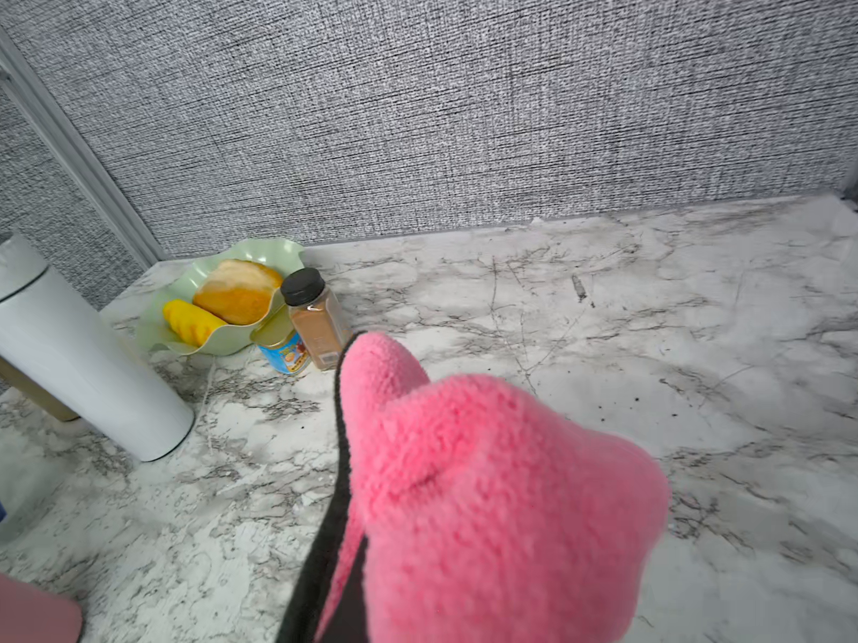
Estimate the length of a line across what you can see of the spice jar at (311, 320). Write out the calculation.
Actual size ≈ 5.0 cm
Endpoints: (296, 329), (339, 305)
Size in the image = √((339 - 296)² + (329 - 305)²) = 49 px
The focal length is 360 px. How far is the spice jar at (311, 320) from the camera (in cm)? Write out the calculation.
Distance = focal length · actual size / size in the image = 360 · 5.0 / 49 = 36.7 cm
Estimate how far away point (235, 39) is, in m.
0.509
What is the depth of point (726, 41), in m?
0.373
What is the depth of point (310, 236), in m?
0.686
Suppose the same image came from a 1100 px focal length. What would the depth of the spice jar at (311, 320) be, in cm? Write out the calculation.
Distance = focal length · actual size / size in the image = 1100 · 5.0 / 49 = 112.2 cm
